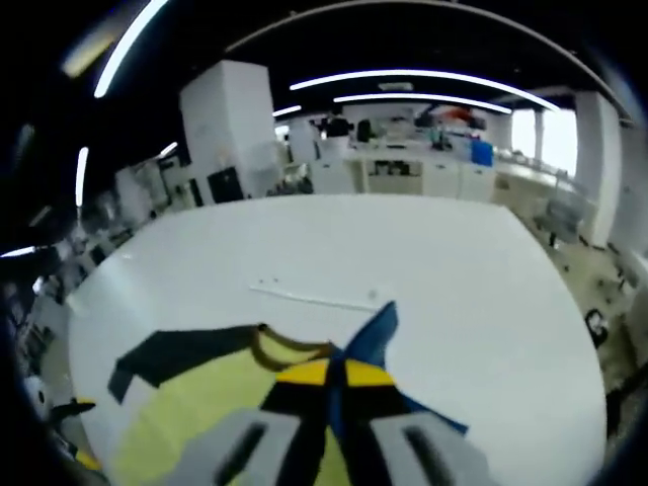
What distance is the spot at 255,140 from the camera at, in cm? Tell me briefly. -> The camera sees the spot at 255,140 at a depth of 245.5 centimeters.
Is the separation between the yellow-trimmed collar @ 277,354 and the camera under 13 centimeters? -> No.
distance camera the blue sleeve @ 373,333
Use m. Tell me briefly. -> In camera coordinates, the blue sleeve @ 373,333 has a depth of 0.150 meters.
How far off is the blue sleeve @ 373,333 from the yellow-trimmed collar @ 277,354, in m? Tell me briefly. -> Between the yellow-trimmed collar @ 277,354 and the blue sleeve @ 373,333, the distance is 0.191 meters.
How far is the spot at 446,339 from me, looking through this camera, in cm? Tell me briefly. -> The distance between the lens and the spot at 446,339 is 26.9 centimeters.
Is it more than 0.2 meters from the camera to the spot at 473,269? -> Yes.
